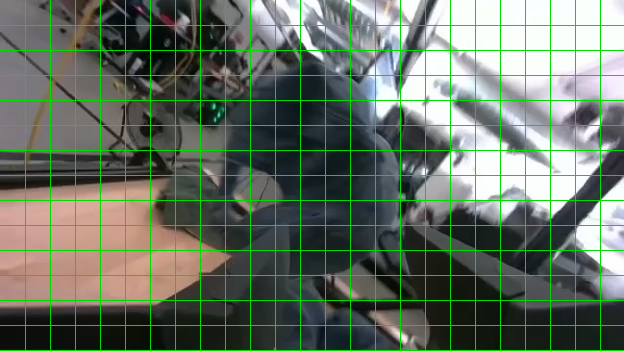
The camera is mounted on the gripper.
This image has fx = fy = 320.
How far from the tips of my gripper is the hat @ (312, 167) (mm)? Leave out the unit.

145

